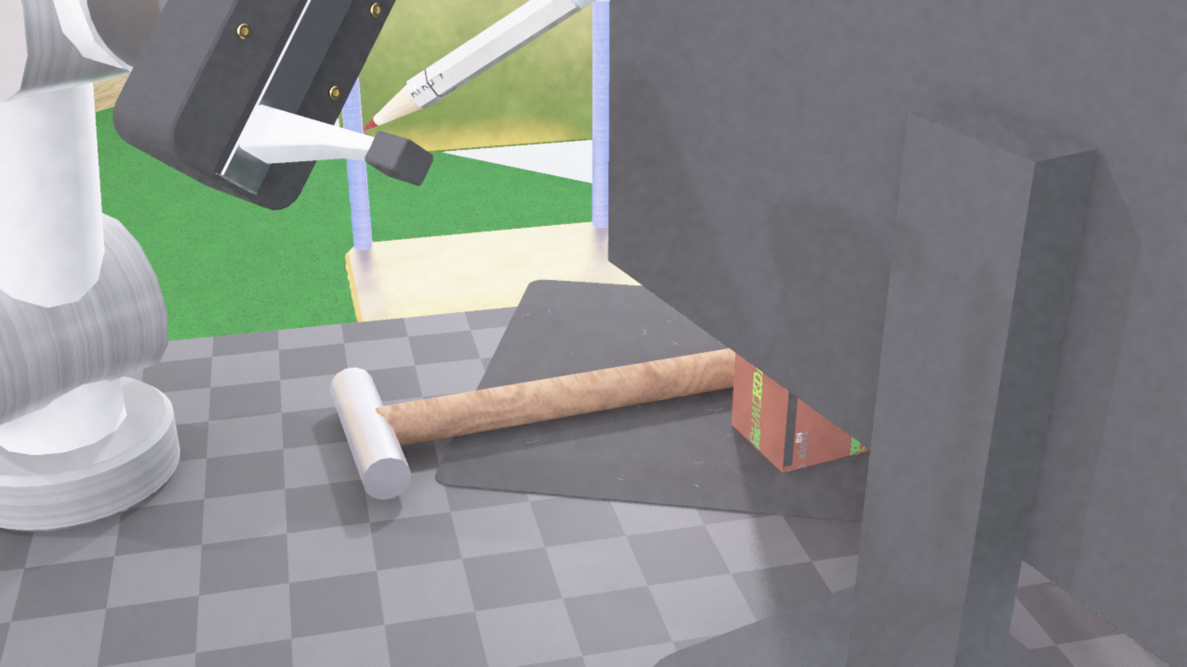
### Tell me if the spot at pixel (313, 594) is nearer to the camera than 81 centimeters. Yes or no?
yes

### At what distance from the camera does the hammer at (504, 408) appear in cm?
about 76.7 centimeters

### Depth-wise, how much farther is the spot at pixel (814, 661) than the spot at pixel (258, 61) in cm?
about 14.1 centimeters

